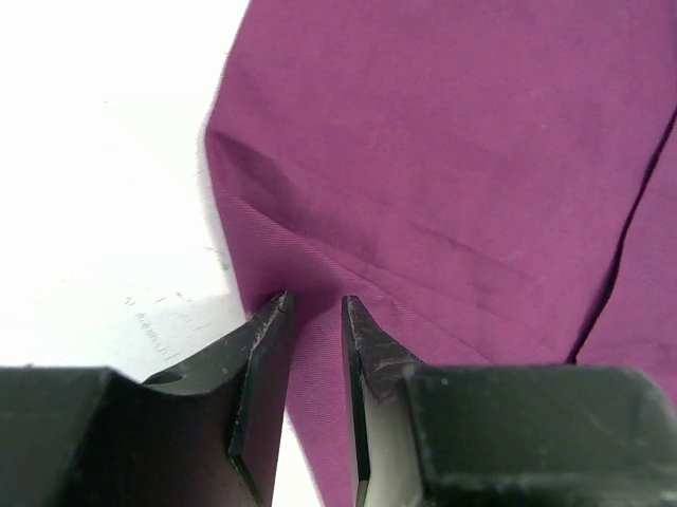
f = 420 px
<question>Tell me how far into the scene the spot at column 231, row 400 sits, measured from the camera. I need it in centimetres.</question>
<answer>Approx. 7.0 centimetres.</answer>
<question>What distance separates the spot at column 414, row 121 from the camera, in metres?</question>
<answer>Approx. 0.145 metres.</answer>
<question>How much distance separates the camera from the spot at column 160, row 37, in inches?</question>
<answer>Approx. 4.5 inches.</answer>
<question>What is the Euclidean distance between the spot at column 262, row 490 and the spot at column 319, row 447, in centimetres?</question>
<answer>Approx. 7.1 centimetres.</answer>
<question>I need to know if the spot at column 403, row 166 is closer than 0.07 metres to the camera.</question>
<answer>No.</answer>
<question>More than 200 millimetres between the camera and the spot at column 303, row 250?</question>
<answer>No.</answer>
